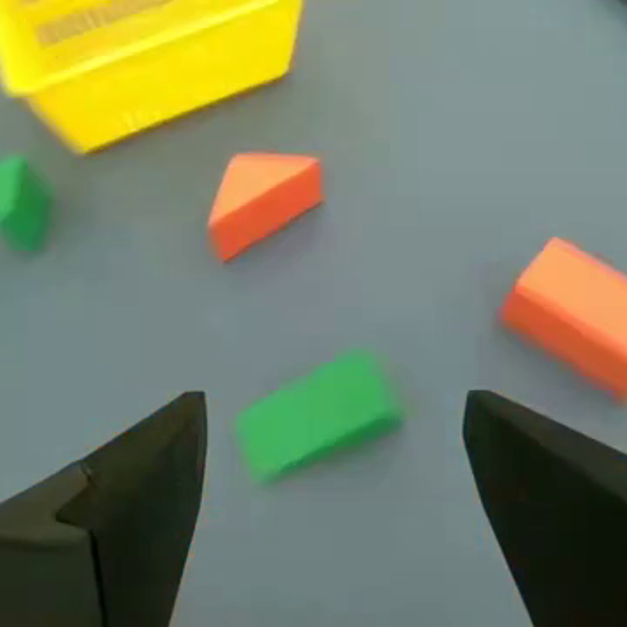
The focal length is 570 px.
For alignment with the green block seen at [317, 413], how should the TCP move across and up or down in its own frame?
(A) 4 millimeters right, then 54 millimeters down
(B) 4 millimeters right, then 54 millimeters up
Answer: (A)
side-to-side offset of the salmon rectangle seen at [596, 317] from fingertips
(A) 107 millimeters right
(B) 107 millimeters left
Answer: (A)
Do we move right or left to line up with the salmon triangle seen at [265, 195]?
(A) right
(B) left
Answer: (B)
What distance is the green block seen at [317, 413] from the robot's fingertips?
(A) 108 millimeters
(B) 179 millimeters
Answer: (A)
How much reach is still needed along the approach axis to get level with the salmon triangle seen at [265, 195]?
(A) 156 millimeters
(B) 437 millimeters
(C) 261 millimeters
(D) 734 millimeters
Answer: (A)
